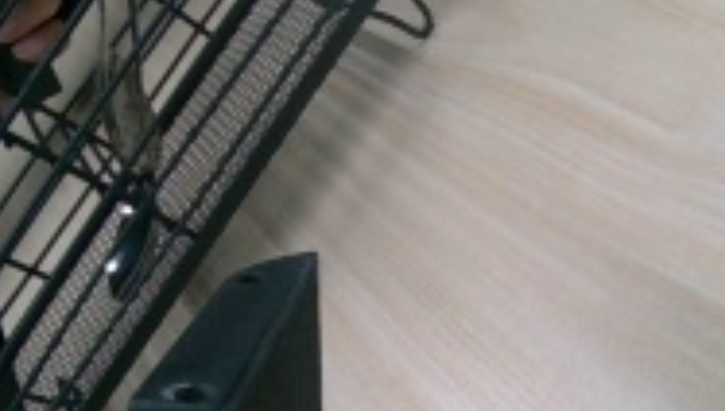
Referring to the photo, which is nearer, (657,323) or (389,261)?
(657,323)

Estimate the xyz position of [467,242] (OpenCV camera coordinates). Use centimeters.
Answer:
(2.9, 1.0, 23.2)

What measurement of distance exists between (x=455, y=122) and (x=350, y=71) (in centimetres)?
6.7

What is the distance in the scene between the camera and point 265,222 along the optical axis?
308mm

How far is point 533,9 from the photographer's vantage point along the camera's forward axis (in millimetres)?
255

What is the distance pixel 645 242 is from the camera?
189 millimetres

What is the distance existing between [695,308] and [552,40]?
0.10 meters

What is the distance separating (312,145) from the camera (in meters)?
0.31

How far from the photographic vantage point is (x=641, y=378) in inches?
6.89

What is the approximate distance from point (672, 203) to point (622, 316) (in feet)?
0.10

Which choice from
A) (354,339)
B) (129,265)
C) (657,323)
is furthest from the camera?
(129,265)

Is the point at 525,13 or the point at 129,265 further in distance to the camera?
the point at 129,265

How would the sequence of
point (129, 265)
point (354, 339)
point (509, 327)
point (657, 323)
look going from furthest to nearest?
1. point (129, 265)
2. point (354, 339)
3. point (509, 327)
4. point (657, 323)

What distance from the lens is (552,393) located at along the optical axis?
189 mm

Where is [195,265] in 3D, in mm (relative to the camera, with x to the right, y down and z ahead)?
(-51, 19, 270)

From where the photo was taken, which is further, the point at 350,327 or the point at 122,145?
the point at 122,145

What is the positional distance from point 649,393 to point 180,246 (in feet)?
0.53

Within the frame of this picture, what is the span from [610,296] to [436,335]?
0.05 meters

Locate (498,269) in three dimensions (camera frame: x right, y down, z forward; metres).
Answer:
(0.036, 0.017, 0.218)

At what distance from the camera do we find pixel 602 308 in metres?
0.19

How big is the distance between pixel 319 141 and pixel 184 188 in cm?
5.0

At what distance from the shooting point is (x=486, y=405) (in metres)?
0.20

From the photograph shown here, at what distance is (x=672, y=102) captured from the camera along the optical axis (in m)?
0.20
